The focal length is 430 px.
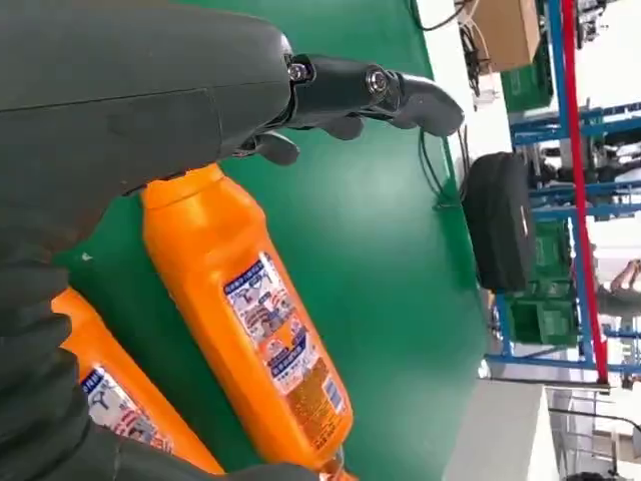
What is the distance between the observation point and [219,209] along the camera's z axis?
0.287m

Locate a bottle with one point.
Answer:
(249,332)

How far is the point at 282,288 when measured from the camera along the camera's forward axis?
32.4 centimetres

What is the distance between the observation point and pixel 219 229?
0.935 ft

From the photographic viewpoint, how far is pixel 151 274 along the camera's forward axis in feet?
1.020

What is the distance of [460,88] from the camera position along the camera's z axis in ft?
2.639

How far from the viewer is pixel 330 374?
0.356 metres

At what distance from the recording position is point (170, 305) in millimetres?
320
